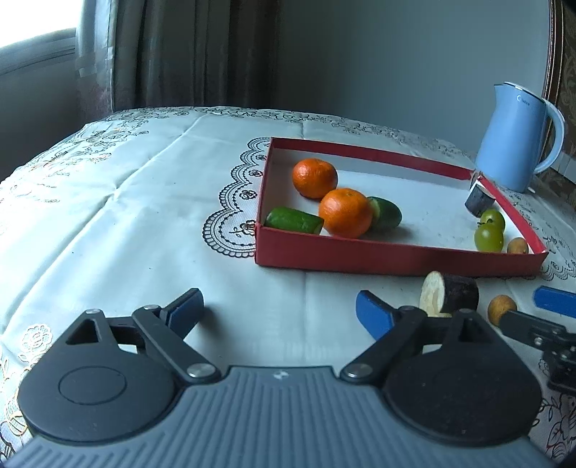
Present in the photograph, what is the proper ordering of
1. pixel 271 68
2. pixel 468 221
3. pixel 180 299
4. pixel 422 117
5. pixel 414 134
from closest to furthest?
pixel 180 299 < pixel 468 221 < pixel 414 134 < pixel 422 117 < pixel 271 68

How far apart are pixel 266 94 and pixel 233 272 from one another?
124.8cm

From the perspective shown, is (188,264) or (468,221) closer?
(188,264)

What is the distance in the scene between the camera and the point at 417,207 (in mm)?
275

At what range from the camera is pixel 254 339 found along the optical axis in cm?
14.0

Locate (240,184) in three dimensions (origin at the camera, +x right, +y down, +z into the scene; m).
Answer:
(-0.043, -0.046, 0.279)

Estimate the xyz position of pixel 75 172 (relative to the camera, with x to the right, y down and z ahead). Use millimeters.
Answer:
(-277, -76, 277)

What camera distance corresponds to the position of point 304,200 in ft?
0.843

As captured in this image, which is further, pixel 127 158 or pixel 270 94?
pixel 270 94

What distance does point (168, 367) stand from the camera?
2.55 inches

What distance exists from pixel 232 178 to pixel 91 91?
0.623 meters

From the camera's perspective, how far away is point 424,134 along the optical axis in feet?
3.438

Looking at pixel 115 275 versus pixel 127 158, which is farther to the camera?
pixel 127 158

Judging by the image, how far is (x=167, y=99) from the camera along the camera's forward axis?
691mm

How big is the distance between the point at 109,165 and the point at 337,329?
0.334m

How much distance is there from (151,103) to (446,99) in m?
1.158

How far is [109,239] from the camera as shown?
0.189m

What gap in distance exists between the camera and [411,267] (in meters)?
0.179

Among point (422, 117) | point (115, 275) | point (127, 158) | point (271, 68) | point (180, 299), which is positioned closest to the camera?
point (180, 299)

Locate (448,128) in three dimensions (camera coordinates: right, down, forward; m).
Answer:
(0.760, -0.455, 0.987)

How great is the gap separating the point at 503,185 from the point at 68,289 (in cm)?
69.4

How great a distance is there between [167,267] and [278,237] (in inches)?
3.16

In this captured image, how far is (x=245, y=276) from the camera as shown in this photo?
17.7 centimetres
